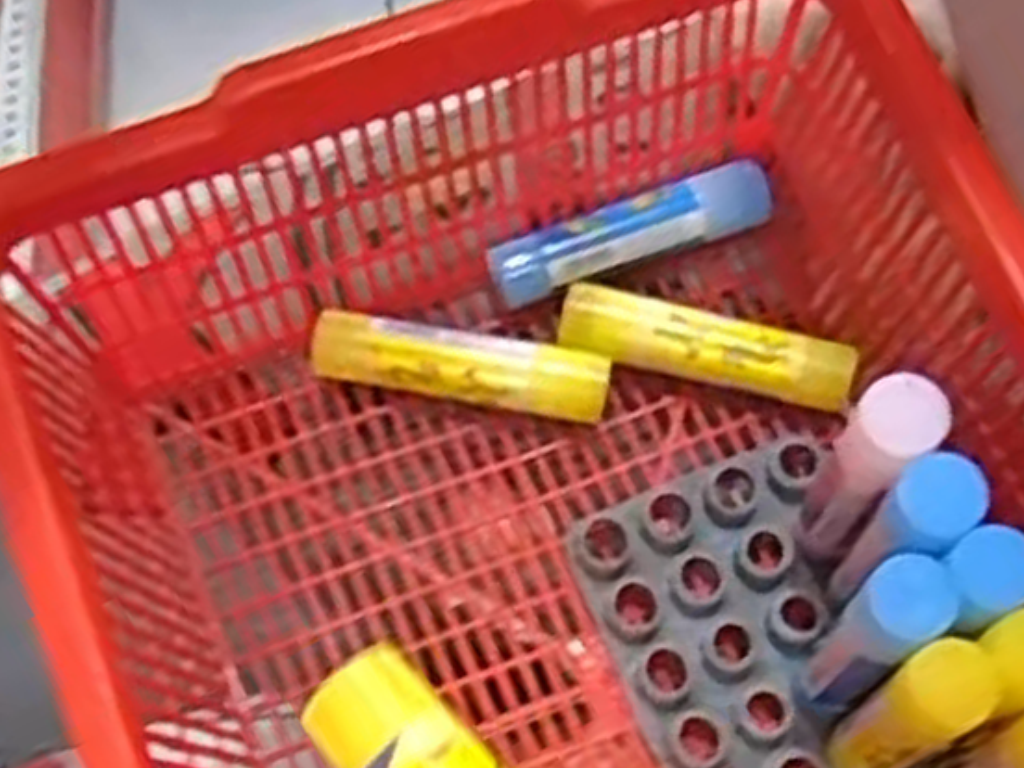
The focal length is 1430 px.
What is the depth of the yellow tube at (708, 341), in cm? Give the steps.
Opposite edges: (559, 314), (855, 383)
True span ≈ 8.3 cm
Span in the image = sqrt((855 - 559)^2 + (383 - 314)^2) = 304 px
Distance from the camera = focal length * true span / span in the image = 1430 * 8.3 / 304 = 39.0 cm
